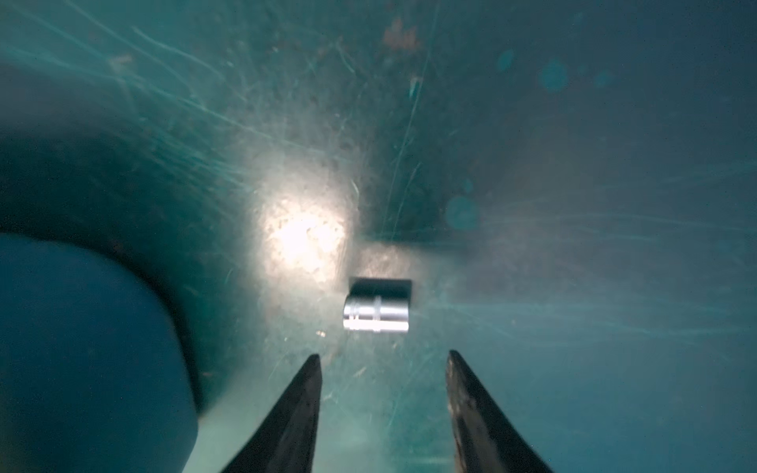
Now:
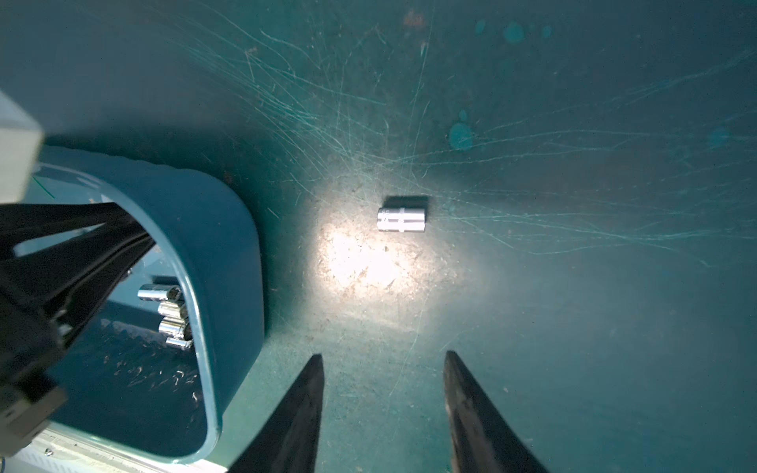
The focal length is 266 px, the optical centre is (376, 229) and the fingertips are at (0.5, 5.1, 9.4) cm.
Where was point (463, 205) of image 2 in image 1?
[457, 293]
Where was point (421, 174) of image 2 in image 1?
[404, 255]
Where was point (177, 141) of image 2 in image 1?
[24, 196]
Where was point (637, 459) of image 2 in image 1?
out of view
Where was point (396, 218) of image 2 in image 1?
[369, 314]
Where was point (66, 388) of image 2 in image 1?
out of view
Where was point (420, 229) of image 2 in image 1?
[401, 329]
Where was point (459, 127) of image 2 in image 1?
[460, 200]
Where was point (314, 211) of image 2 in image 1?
[254, 291]
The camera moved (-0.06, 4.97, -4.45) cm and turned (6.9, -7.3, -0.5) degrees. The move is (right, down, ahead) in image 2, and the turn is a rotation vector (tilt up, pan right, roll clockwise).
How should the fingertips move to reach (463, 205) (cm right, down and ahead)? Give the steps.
Same point in image 1: (457, 293)
Lens distortion: small
Without the rotation = (457, 293) rotated by (-6.9, 7.3, 0.5) degrees = (499, 333)
Shift in y = 333 - 205 = 128 px
Pixels from centre = 333 - 229 = 104 px
Depth = (focal length * move down - pixels from centre * move ahead) / shift = (266 * 4.97 - 104 * (-4.45)) / 128 = (1322.02 - (-462.8)) / 128 = 1784.82 / 128 = 13.9 cm
Right of the camera = (x - centre x) * depth / focal length = (463 - 376) * 13.9 / 266 = 4.5 cm
Down from the camera = (y - centre y) * depth / focal length = (205 - 229) * 13.9 / 266 = -1.3 cm
From the fingertips = (right, down, depth) - fingertips = (4.5, -1.3, 13.9) - (0.5, 5.1, 9.4) = (4.0, -6.4, 4.5) cm
Between the fingers? no
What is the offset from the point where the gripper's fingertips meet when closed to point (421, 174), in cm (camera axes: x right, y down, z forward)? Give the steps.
Same point in image 1: (404, 255)
Lens distortion: small
Without the rotation = (404, 255) rotated by (-6.9, 7.3, 0.5) degrees = (439, 289)
Shift in y = 289 - 174 = 115 px
Pixels from centre = 289 - 229 = 60 px
Depth = (focal length * move down - pixels from centre * move ahead) / shift = (266 * 4.97 - 60 * (-4.45)) / 115 = (1322.02 - (-267)) / 115 = 1589.02 / 115 = 13.8 cm
Right of the camera: about 2.3 cm
Down from the camera: about -2.7 cm
From the fingertips = (right, down, depth) - fingertips = (2.3, -2.7, 13.8) - (0.5, 5.1, 9.4) = (1.8, -7.8, 4.4) cm
Between the fingers? no
